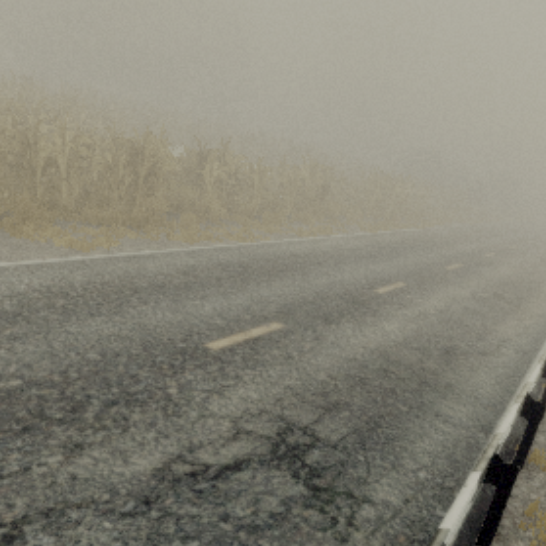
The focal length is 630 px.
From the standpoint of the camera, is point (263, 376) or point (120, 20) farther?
point (120, 20)

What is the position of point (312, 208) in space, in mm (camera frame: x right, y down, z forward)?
(1544, -2122, 23308)

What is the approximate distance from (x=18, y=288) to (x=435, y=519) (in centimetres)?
620

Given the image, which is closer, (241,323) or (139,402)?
(139,402)

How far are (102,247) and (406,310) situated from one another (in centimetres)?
573

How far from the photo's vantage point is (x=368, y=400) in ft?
24.6

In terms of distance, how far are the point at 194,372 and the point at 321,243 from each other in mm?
10843

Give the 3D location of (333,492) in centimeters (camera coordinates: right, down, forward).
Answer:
(52, 194, 534)

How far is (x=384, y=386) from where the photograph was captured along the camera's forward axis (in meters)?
8.03

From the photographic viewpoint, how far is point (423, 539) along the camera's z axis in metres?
4.91

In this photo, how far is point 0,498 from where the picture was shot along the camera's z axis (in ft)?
14.9

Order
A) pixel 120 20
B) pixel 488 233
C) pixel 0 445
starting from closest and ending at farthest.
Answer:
1. pixel 0 445
2. pixel 488 233
3. pixel 120 20

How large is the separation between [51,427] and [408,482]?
10.4 ft

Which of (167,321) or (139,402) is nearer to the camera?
(139,402)

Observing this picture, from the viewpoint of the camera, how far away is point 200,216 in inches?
705

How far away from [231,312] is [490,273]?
12313 millimetres

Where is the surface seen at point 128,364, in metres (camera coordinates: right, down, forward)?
(-1.48, 1.04, 7.09)

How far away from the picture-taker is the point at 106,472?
16.5 ft

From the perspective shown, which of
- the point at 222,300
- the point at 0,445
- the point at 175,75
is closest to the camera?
the point at 0,445

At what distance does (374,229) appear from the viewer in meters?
23.8
